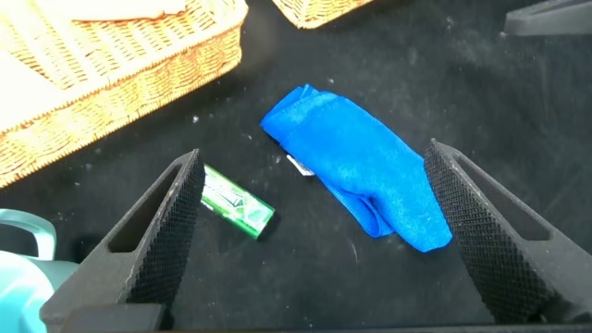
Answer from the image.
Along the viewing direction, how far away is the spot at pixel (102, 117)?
roughly 25.8 cm

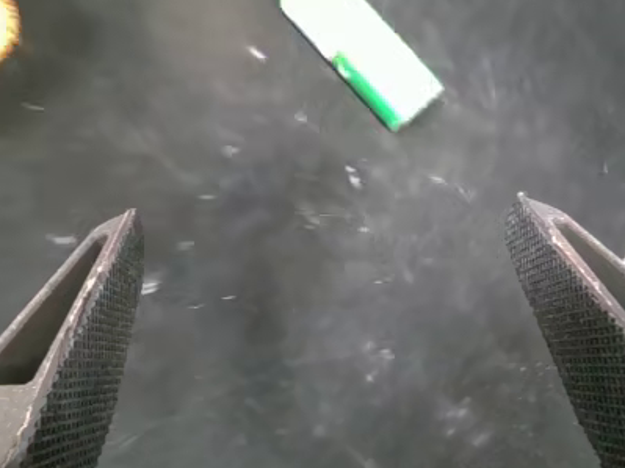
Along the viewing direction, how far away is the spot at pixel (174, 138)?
roughly 21.6 cm

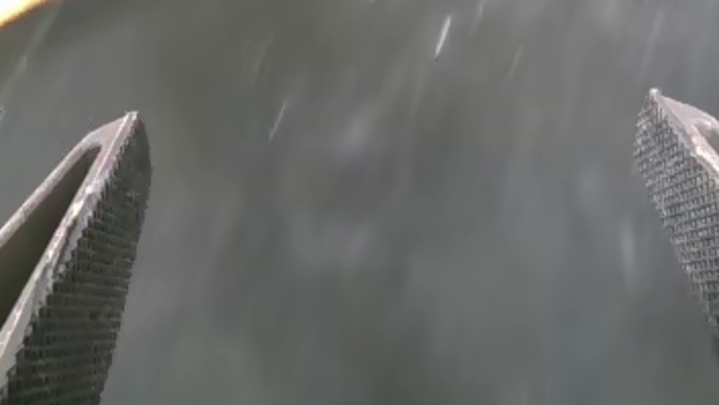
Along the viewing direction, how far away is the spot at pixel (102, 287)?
roughly 10.0 cm

